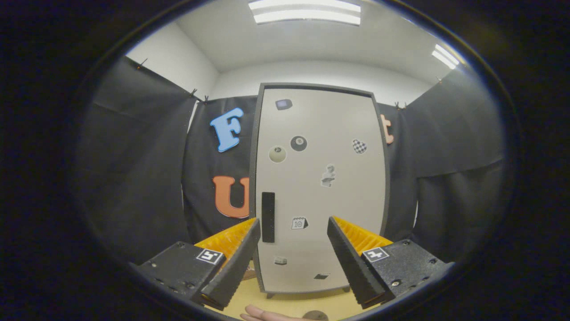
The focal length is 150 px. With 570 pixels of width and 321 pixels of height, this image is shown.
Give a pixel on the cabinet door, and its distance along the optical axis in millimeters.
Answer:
(319, 187), 328 millimeters

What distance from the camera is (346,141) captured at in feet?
1.12

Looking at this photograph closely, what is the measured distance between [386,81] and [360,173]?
1.99 metres

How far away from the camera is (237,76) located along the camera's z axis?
161.6cm

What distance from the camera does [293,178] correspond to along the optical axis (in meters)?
0.33

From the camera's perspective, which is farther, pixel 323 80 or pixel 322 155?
pixel 323 80

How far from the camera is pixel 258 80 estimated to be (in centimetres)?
154.7

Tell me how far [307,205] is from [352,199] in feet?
0.37

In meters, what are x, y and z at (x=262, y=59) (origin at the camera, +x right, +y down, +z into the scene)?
(-0.386, -1.785, 1.547)

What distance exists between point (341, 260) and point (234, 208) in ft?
2.87

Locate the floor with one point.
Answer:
(289, 305)

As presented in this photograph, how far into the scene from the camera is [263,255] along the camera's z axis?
309mm

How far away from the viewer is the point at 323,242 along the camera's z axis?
31.0 cm

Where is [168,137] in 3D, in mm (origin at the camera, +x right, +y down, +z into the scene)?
(-863, -239, 756)

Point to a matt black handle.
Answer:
(267, 216)

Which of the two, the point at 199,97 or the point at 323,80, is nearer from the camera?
the point at 199,97

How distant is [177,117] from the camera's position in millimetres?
818

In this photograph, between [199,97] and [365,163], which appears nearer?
[365,163]

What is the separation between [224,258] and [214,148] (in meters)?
1.04

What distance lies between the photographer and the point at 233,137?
0.96 meters
